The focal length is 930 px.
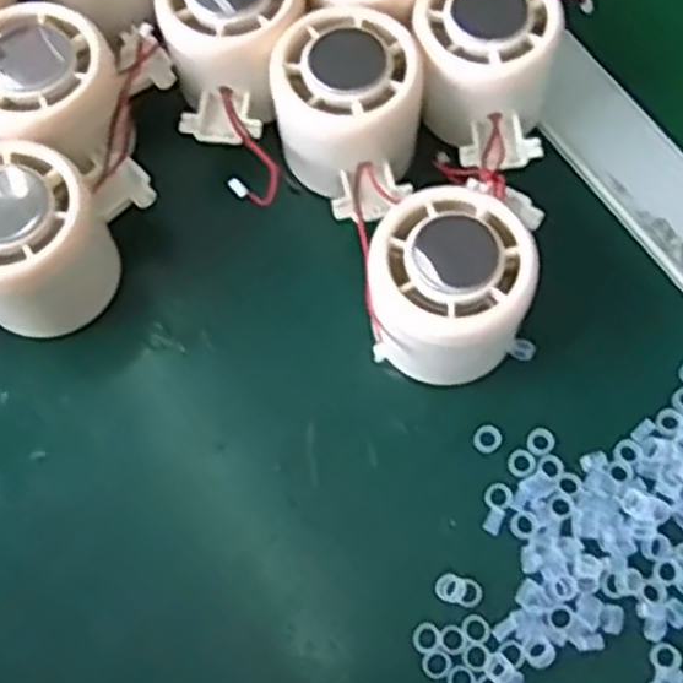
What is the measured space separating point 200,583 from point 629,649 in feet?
0.482

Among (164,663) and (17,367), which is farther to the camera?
(17,367)

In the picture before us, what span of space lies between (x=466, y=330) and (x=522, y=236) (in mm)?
39

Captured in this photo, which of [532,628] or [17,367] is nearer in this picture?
[532,628]

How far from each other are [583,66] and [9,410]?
272 mm

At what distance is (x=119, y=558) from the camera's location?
32.8 centimetres

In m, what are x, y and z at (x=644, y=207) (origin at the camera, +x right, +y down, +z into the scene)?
(0.122, -0.054, 0.371)

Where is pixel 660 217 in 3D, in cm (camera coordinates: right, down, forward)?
(12.8, -5.0, 37.0)

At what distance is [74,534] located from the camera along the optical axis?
0.331m

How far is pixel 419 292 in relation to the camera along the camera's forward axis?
12.03 inches

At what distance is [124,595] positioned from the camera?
322 millimetres

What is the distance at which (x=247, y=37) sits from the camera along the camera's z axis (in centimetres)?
34.3

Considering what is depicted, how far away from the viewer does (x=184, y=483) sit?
0.336 meters

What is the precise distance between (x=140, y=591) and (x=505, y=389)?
149 mm

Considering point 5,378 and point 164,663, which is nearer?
point 164,663

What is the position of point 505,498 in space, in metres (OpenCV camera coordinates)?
(0.058, 0.056, 0.328)

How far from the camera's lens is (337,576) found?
12.69 inches

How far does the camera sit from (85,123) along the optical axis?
1.127ft

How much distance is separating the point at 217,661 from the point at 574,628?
12.0 cm

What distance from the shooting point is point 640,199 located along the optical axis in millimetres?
373

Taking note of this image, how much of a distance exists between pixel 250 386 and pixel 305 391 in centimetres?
2.1
